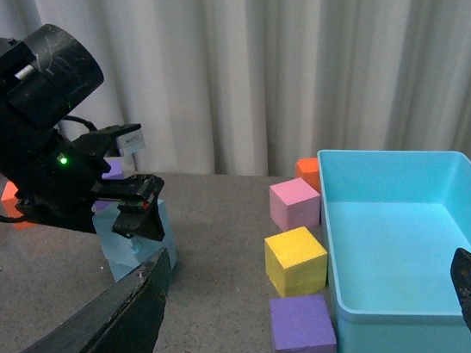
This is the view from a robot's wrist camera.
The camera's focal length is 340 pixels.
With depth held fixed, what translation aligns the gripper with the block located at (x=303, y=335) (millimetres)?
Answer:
Right 17 mm and down 216 mm.
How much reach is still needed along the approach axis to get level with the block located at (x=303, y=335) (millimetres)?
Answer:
129 mm.
